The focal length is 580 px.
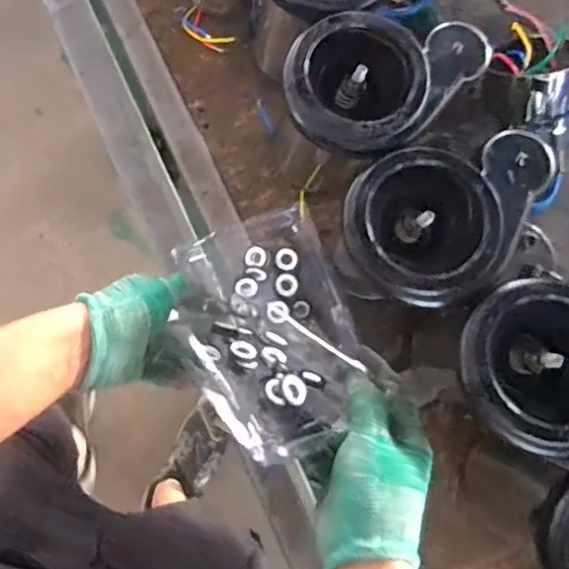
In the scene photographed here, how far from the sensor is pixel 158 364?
0.49 metres

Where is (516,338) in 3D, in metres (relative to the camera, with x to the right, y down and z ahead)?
(0.173, 0.038, 0.476)

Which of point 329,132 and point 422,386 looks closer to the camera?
point 329,132

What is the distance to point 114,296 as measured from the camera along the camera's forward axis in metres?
0.44

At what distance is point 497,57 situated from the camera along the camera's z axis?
0.57 m

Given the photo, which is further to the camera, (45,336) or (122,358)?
(122,358)

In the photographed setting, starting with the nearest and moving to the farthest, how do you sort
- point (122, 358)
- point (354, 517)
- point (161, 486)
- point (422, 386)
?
point (354, 517), point (122, 358), point (422, 386), point (161, 486)

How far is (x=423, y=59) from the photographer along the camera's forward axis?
46.3cm

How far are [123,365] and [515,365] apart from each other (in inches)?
11.77

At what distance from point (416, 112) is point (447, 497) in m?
0.37

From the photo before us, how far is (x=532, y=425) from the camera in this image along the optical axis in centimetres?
44.9

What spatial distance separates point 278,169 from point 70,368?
33.0 cm

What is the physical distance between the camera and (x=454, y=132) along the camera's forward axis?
65.6 cm

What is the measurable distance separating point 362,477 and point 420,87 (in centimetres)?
29.3

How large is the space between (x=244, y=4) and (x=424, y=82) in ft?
0.90

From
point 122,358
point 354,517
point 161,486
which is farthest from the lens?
point 161,486

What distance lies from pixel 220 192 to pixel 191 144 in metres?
0.06

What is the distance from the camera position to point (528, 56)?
0.58 meters

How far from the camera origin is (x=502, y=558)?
0.60 m

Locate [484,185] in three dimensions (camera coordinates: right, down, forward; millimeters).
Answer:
(146, -75, 447)

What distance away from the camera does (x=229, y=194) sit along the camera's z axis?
610 millimetres

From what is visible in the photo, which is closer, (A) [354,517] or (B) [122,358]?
(A) [354,517]

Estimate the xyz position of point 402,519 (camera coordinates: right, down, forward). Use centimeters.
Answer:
(7.3, 15.0, 41.1)
